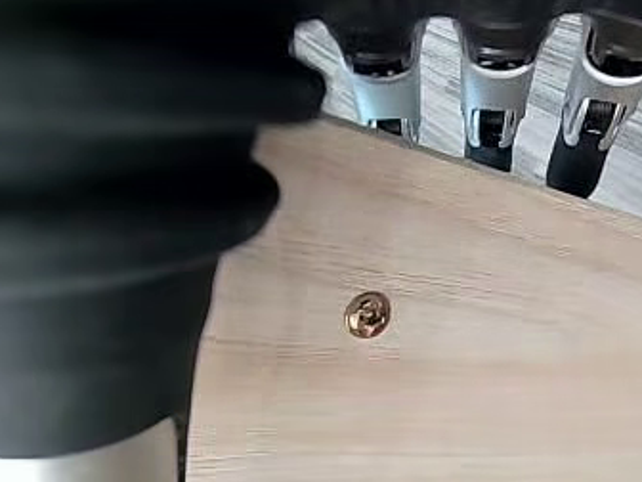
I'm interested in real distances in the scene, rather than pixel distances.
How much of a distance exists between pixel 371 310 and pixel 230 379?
3.3cm

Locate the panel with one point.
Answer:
(555, 475)

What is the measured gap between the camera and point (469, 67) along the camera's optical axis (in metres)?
0.14

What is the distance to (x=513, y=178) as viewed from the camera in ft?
0.44

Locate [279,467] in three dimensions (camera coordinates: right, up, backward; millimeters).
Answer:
(-10, -51, -132)

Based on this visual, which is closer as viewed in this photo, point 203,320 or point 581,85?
point 203,320

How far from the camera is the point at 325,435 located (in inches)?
5.30

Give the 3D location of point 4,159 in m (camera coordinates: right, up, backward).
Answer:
(-0.023, 0.006, -0.048)

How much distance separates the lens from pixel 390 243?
0.407 feet

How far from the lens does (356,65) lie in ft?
0.43

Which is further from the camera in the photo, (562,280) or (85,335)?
(562,280)

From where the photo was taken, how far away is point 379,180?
0.12 m

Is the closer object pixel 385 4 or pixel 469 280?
pixel 385 4

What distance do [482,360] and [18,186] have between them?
0.394 feet

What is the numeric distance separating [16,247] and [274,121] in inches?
1.05

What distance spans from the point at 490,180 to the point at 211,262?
0.08 meters

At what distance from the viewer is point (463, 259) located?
13.3cm

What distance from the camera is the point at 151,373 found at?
0.06 metres
